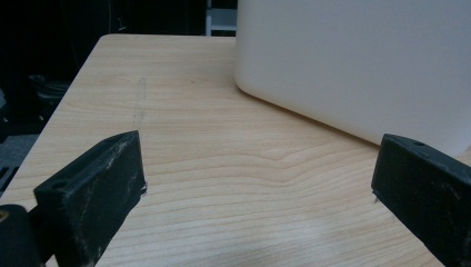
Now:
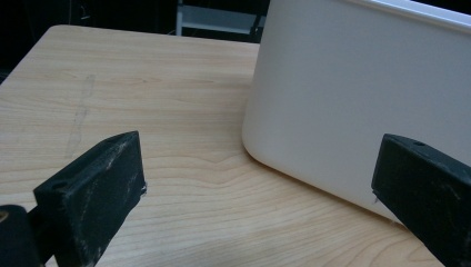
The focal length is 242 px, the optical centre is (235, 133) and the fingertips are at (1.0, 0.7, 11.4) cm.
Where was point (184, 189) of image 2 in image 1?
[249, 188]
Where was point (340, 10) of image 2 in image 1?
out of view
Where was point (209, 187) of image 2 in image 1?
[273, 186]
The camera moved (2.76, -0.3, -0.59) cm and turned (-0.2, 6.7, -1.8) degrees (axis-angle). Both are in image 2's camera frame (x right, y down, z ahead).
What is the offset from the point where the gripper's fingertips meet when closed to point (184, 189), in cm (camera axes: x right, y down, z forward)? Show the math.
Match in image 1: (249, 188)
Lens distortion: small
Corrected for the turn = (249, 188) rotated by (0.2, -6.7, 1.8) degrees = (219, 187)
Shift in x = 219 − 184 = 35 px
Pixels from centre = 219 − 235 = -16 px
Depth = (focal length × move right − pixels from centre × move ahead) / shift = (242 × 2.76 − (-16) × (-0.59)) / 35 = (667.92 − 9.44) / 35 = 658.48 / 35 = 18.8 cm
Right of the camera = (x − centre x) × depth / focal length = (184 − 235) × 18.8 / 242 = -4.0 cm
Down from the camera = (y − centre y) × depth / focal length = (189 − 133) × 18.8 / 242 = 4.4 cm
Offset = (right, down, depth) − fingertips = (-4.0, 4.4, 18.8) − (1.0, 0.7, 11.4) = (-5.0, 3.7, 7.4) cm
Between the fingers? no
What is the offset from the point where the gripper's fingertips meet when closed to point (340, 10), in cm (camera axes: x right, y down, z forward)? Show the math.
Match in image 1: out of view, so can't triangulate
Depth ≈ 14.6 cm
Right of the camera = (x − centre x) × depth / focal length = (340 − 235) × 14.6 / 242 = 6.3 cm
Down from the camera = (y − centre y) × depth / focal length = (10 − 133) × 14.6 / 242 = -7.4 cm
Offset = (right, down, depth) − fingertips = (6.3, -7.4, 14.6) − (1.0, 0.7, 11.4) = (5.3, -8.1, 3.2) cm
Between the fingers? no
